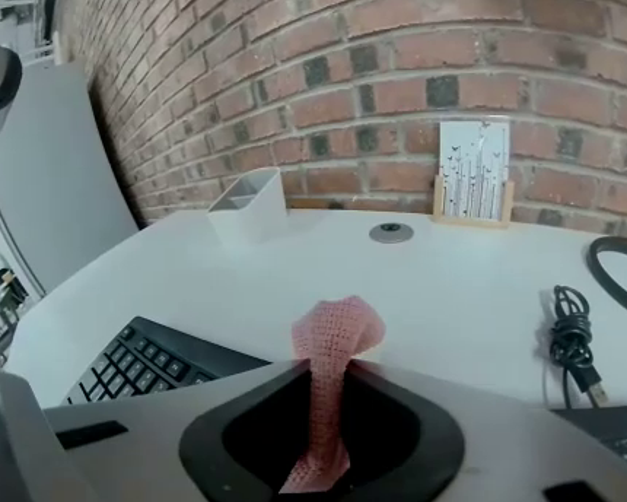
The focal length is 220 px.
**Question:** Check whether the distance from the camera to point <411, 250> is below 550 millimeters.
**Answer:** Yes.

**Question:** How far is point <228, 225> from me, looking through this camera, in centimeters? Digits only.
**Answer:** 32.4

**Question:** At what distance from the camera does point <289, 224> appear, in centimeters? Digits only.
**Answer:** 38.1

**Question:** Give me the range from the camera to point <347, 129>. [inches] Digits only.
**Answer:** 12.6

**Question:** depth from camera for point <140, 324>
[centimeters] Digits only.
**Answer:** 18.8

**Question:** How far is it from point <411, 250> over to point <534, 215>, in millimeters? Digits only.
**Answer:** 216

